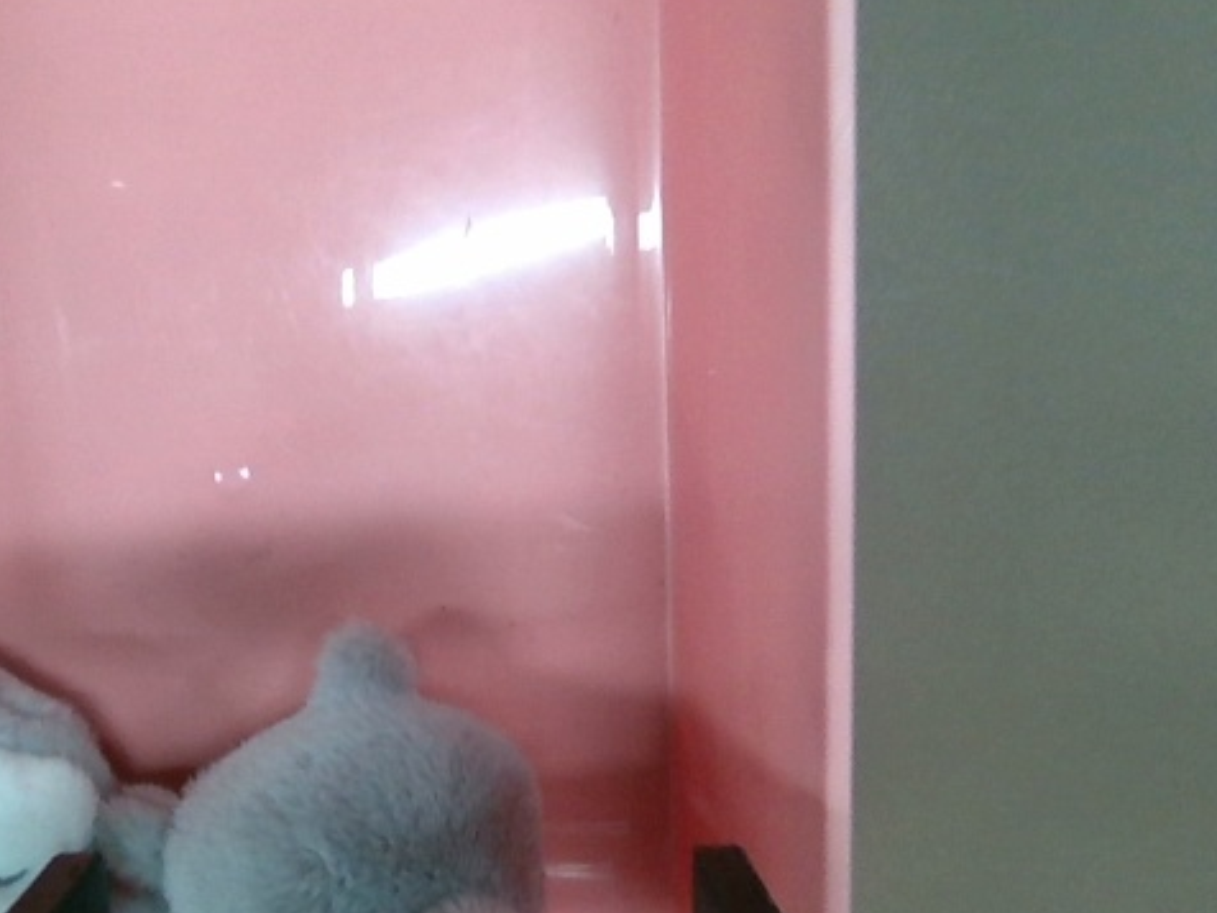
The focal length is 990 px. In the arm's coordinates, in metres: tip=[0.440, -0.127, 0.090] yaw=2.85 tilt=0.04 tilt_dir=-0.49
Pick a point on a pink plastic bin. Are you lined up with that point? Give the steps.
Pink plastic bin: pixel (185, 280)
Where the gripper would land: (416, 789)
Error right in the picture ≈ -0.060 m
Error up in the picture ≈ 0.107 m
Picture right, in the arm's axes = (cos(yaw), sin(yaw)) = (cos(2.85), sin(2.85)) = (-0.958, 0.287)
Picture up, in the arm's axes = (-sin(yaw), cos(yaw)) = (-0.287, -0.958)
Move = error right × picture right + error up × picture up = -0.060 × (-0.958, 0.287) + 0.107 × (-0.287, -0.958) = (0.027, -0.120) m
New position = tip + move = (0.440, -0.127) + (0.027, -0.120) = (0.467, -0.247) m
Length of the move = √(0.027² + (-0.120)²) = 0.123 m
Lined up (within 0.02 m)? 0.123 ≥ 0.02, so no
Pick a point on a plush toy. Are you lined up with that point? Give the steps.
Plush toy: pixel (348, 868)
Where the gripper would land: (416, 789)
Error right in the picture ≈ -0.013 m
Error up in the picture ≈ -0.013 m
Picture right, in the arm's axes = (cos(yaw), sin(yaw)) = (cos(2.85), sin(2.85)) = (-0.958, 0.287)
Picture up, in the arm's axes = (-sin(yaw), cos(yaw)) = (-0.287, -0.958)
Move = error right × picture right + error up × picture up = -0.013 × (-0.958, 0.287) + (-0.013) × (-0.287, -0.958) = (0.016, 0.009) m
New position = tip + move = (0.440, -0.127) + (0.016, 0.009) = (0.456, -0.118) m
Length of the move = √(0.016² + 0.009²) = 0.018 m
Lined up (within 0.02 m)? 0.018 < 0.02, so yes
